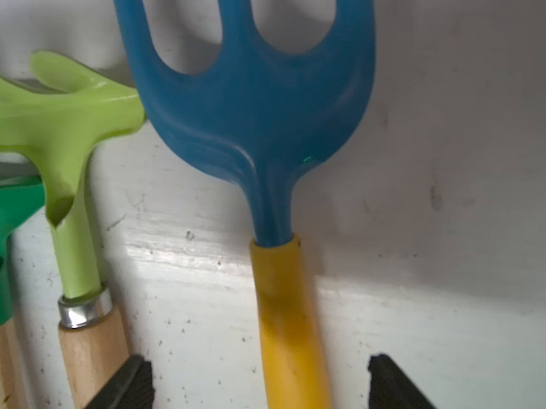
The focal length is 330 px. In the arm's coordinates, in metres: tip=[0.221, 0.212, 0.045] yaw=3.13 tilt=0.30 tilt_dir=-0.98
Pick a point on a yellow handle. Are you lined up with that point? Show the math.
Yellow handle: pixel (292, 351)
Going straight down, the gripper lands at: (264, 330)
Error right in the image ~ 0.010 m
Error up in the image ~ -0.007 m
Image right, in the arm's axes = (cos(yaw), sin(yaw)) = (cos(3.13), sin(3.13)) = (-1.000, 0.012)
Image up, in the arm's axes = (-sin(yaw), cos(yaw)) = (-0.012, -1.000)
Move = error right * image right + error up * image up = 0.010 * (-1.000, 0.012) + (-0.007) * (-0.012, -1.000) = (-0.010, 0.007) m
Target = tip + move = (0.221, 0.212) + (-0.010, 0.007) = (0.211, 0.219) m
Distance to move = sqrt((-0.010)**2 + 0.007**2) = 0.012 m
Lined up (within 0.02 m)? 0.012 < 0.02, so yes
